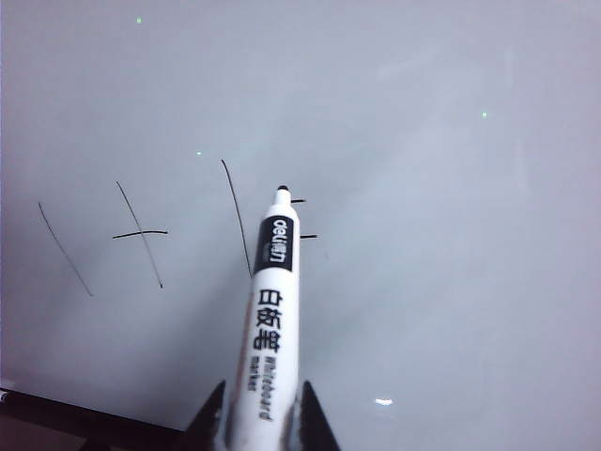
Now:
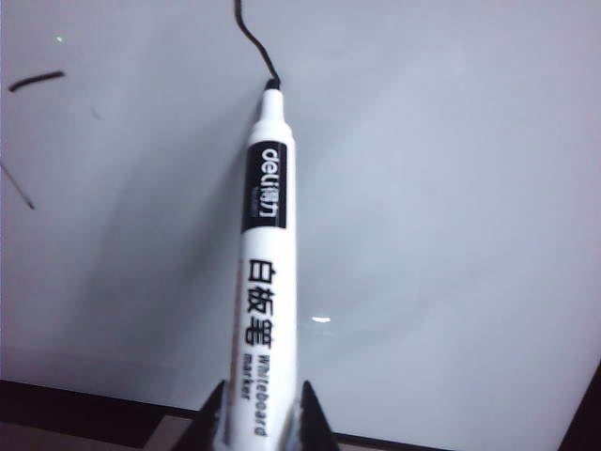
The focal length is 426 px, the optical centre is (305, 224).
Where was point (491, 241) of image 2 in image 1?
[561, 344]
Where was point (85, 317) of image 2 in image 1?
hidden
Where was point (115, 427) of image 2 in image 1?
out of view
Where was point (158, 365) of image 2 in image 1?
hidden
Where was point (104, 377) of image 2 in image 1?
hidden
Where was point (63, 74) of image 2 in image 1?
[315, 235]
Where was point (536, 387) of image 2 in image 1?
out of view
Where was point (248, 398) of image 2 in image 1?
on the gripper
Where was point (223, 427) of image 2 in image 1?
on the gripper
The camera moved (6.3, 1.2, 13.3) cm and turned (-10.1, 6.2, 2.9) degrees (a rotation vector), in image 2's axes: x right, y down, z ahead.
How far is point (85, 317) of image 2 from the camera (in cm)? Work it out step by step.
In image 1: hidden, so can't triangulate
Depth ≈ 29.1 cm
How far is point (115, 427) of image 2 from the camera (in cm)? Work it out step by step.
In image 1: out of view, so can't triangulate
Depth ≈ 37.7 cm
